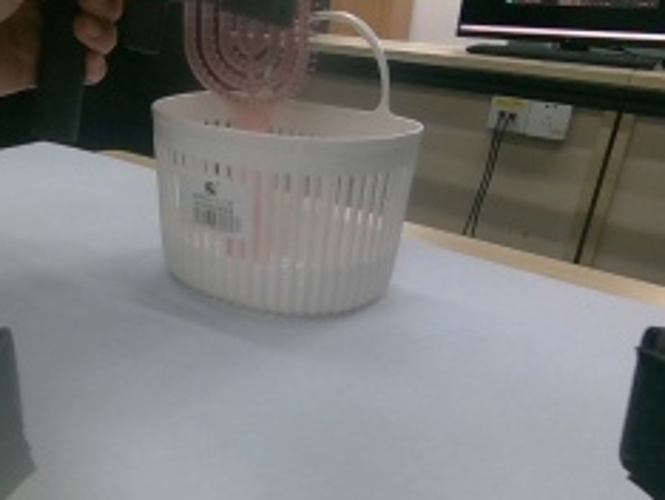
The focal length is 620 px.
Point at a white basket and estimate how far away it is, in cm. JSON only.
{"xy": [282, 200], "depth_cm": 31.2}
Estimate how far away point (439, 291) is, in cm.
38.8
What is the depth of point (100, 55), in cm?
32.3
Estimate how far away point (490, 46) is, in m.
1.652
